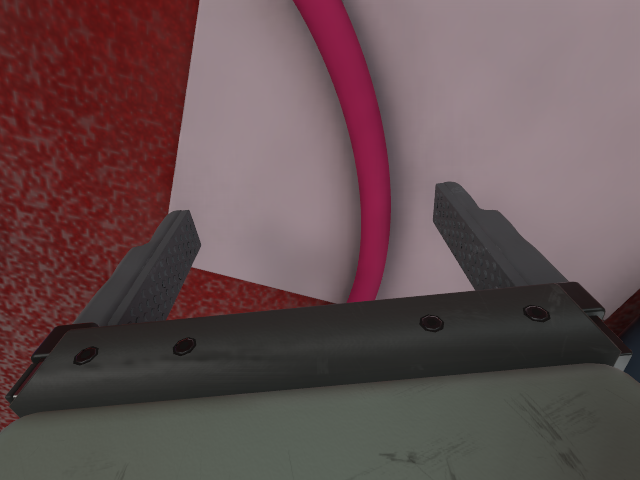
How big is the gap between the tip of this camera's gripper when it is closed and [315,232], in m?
0.040

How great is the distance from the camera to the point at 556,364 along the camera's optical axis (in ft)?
0.203

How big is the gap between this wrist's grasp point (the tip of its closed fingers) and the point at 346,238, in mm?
47

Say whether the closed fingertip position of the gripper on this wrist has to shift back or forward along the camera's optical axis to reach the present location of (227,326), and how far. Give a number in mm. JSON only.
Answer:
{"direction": "back", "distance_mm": 88}

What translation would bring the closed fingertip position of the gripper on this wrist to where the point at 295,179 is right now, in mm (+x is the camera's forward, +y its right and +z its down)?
(21, -10, -20)

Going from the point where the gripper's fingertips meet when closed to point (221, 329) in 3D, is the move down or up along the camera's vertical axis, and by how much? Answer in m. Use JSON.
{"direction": "down", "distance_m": 0.031}

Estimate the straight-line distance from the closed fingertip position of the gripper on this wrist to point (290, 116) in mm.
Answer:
49

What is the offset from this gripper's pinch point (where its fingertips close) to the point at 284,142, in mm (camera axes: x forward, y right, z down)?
(10, -15, -37)

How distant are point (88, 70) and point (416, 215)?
0.574 feet

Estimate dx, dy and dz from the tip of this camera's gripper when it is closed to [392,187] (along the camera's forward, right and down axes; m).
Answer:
(0.025, 0.042, -0.017)

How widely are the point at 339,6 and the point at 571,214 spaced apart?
169mm

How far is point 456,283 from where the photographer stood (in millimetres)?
226

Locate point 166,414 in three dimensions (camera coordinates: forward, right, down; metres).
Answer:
(0.059, -0.026, 0.029)

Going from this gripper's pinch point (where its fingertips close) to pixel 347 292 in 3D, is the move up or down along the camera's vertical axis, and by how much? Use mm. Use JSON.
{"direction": "down", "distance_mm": 46}

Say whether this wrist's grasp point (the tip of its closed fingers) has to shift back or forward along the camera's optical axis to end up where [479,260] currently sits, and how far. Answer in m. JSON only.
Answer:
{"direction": "back", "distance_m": 0.047}

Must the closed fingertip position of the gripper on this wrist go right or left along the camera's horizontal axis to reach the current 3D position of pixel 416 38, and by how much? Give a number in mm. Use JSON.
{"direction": "right", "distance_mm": 45}

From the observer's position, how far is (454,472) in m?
0.047

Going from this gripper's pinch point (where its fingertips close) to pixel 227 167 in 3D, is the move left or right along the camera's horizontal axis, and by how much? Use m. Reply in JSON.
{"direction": "left", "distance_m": 0.045}

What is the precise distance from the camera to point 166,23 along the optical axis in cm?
14.8

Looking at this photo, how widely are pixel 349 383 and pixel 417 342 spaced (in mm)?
15
